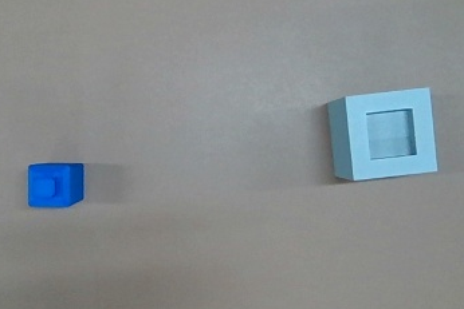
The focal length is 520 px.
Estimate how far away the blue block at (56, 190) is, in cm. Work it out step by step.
Physical span ≈ 4.8 cm
Opposite edges: (56, 163), (56, 208)
Apparent span = 208 − 163 = 45 px
Distance from the camera = focal length × physical span ÷ apparent span = 520 × 4.8 ÷ 45 = 55.5 cm
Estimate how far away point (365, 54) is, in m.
0.622
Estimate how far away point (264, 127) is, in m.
0.625
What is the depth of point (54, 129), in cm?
62.4
